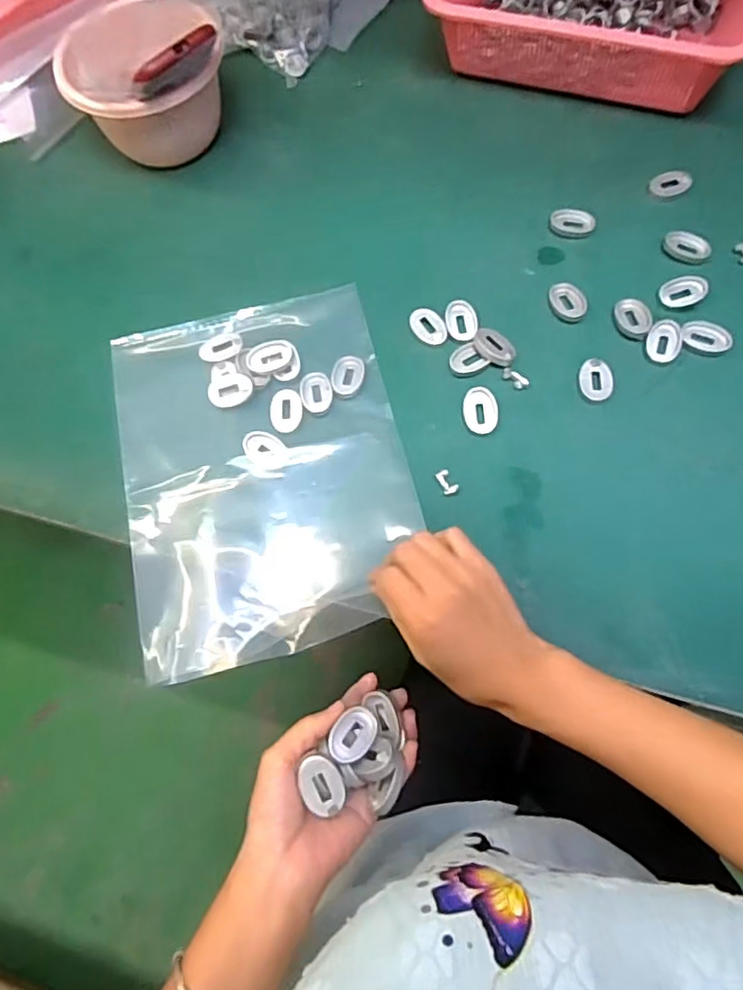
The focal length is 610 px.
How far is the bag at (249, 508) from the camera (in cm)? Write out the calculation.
Endpoints: (218, 316), (297, 652)
Physical span ≈ 27.3 cm
Apparent span = √((297 - 218)² + (652 - 316)²) = 345 px
Depth = focal length × physical span / apparent span = 610 × 27.3 / 345 = 48.3 cm
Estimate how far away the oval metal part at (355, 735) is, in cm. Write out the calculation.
Endpoints: (372, 712), (332, 759)
Physical span ≈ 4.0 cm
Apparent span = √((372 - 332)² + (759 - 712)²) = 62 px
Depth = focal length × physical span / apparent span = 610 × 4.0 / 62 = 39.4 cm
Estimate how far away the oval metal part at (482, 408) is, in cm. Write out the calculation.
Endpoints: (480, 386), (480, 436)
Physical span ≈ 4.0 cm
Apparent span = 436 - 386 = 50 px
Depth = focal length × physical span / apparent span = 610 × 4.0 / 50 = 48.8 cm
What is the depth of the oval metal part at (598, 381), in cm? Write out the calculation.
Endpoints: (596, 358), (596, 403)
Physical span ≈ 3.6 cm
Apparent span = 403 - 358 = 45 px
Depth = focal length × physical span / apparent span = 610 × 3.6 / 45 = 48.8 cm
